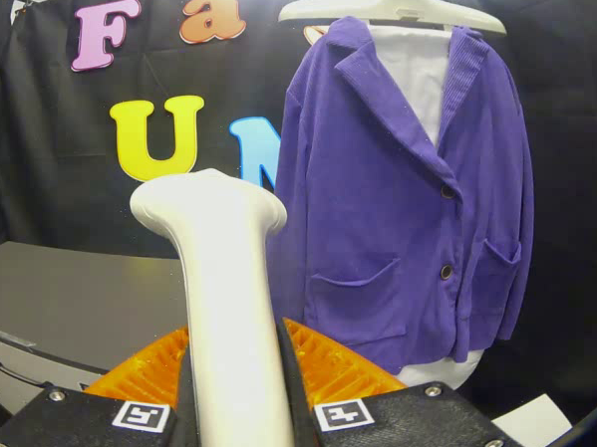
For this image, determine the depth of the white shirt near column 418, row 68. Report lengths in centimeters.
39
How far is the spot at column 10, row 202 from me, looking through this camera? Report lengths in centimeters.
81
Can you tell how far the grey cabinet near column 54, row 302 is from the camera? Report lengths in centimeters.
34
i need the depth for the jacket near column 403, row 202
Report lengths in centimeters.
41
